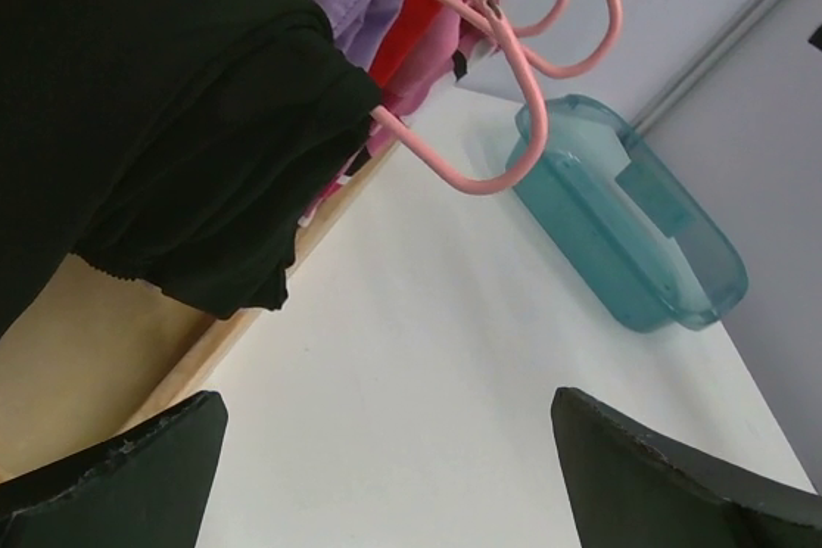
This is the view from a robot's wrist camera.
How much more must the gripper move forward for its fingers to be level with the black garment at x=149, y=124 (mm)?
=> 73
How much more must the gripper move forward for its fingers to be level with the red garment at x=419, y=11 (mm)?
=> 167
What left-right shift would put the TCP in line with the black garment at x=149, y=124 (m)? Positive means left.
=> +0.07
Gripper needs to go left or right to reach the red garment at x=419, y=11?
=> right
